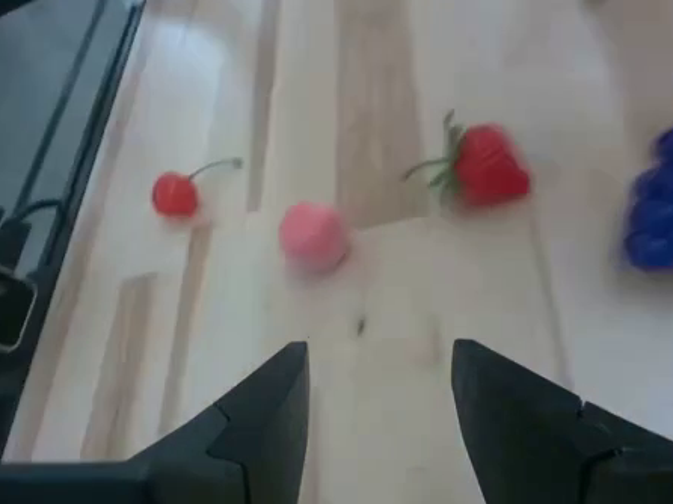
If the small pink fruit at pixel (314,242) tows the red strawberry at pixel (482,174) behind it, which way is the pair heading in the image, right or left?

Left.

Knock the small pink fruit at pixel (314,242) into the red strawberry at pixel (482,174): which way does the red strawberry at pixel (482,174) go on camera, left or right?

Right.

